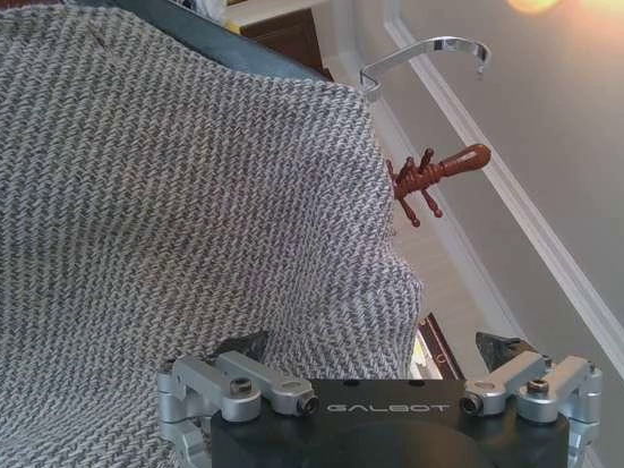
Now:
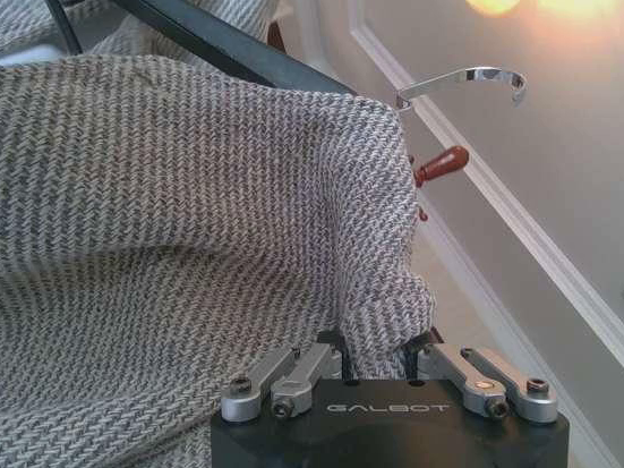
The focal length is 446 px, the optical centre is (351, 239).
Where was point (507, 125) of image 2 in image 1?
[534, 130]
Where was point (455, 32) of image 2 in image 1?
[490, 30]
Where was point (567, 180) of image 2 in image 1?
[591, 193]
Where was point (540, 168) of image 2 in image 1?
[564, 177]
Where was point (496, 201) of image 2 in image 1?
[515, 207]
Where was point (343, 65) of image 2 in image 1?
[372, 55]
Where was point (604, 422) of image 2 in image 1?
[604, 442]
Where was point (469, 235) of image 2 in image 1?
[484, 239]
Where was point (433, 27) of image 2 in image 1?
[467, 24]
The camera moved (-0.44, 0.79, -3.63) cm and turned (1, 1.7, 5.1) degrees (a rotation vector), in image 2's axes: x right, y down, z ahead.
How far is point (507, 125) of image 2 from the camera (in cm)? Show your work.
Same point in image 1: (534, 130)
Lens distortion: small
With the camera's turn undone = (534, 130) rotated by (-1, -1.7, -5.1) degrees = (508, 124)
Shift in x = 508 - 507 = 1 px, too small to triangulate
Depth by eye ≈ 275.1 cm
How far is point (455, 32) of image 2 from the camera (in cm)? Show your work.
Same point in image 1: (490, 30)
Lens distortion: small
With the camera's turn undone = (490, 30) rotated by (-1, -1.7, -5.1) degrees = (456, 30)
Shift in y = 30 - 32 = -2 px, too small to triangulate
Depth by eye ≈ 284.0 cm
